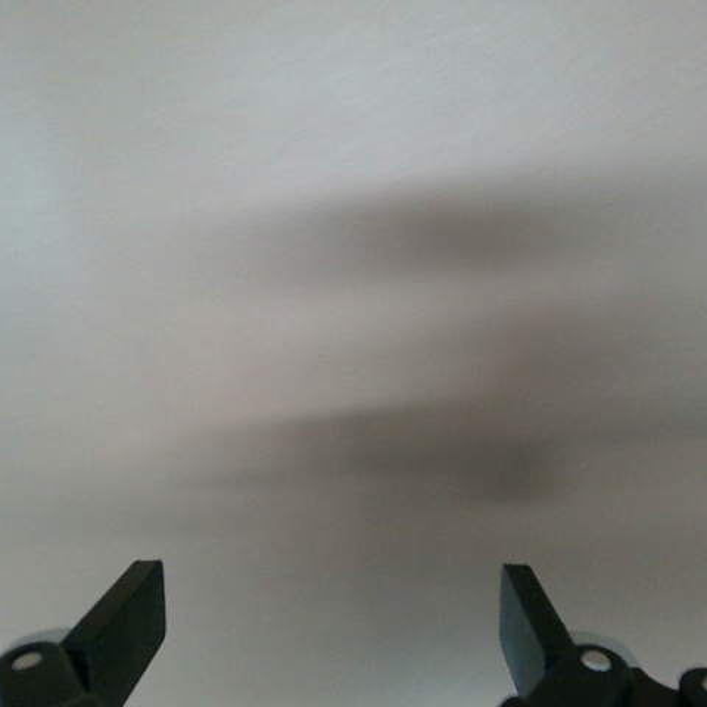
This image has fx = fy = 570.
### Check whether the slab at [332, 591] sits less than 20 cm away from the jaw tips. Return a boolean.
True

